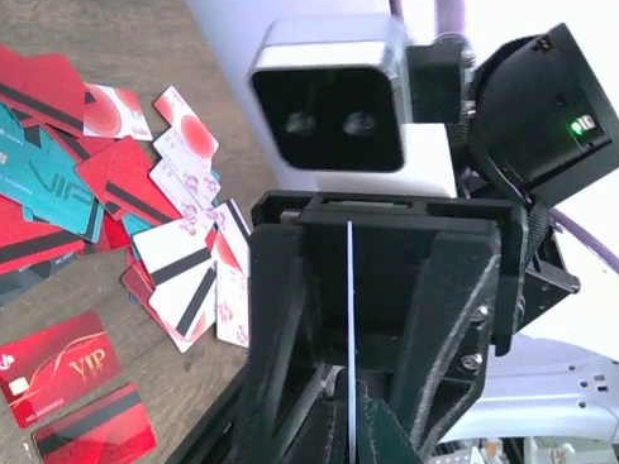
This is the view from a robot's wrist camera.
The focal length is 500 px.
1. What's the camera depth reading for pixel column 350, row 214? A rough figure will do. Use a full sentence.
In this image, the depth of pixel column 350, row 214 is roughly 17 centimeters.
2. Estimate the distance that separates pixel column 76, row 280 and pixel column 76, row 436. A rough figure will do. Use a full sentence.
The 3D distance between pixel column 76, row 280 and pixel column 76, row 436 comes to 12 centimeters.
3. Need depth of pixel column 423, row 19 from the camera. A rough figure will do. Use a full sentence.
From the lens, pixel column 423, row 19 is about 62 centimeters away.
4. From the camera, how far is pixel column 247, row 426? A rough figure will do. Use a full sentence.
The camera is separated from pixel column 247, row 426 by 13 centimeters.
5. is pixel column 76, row 280 behind pixel column 239, row 245 depth-wise
True or false?
False.
6. What's the as-the-crow-flies distance from pixel column 423, row 19 to pixel column 350, row 214? A rough figure will do. Use a full sentence.
distance from pixel column 423, row 19 to pixel column 350, row 214 is roughly 53 centimeters
7. how far pixel column 352, row 200 from pixel column 239, row 245
A rough figure will do. Use a full sentence.
From pixel column 352, row 200 to pixel column 239, row 245 it is 41 centimeters.
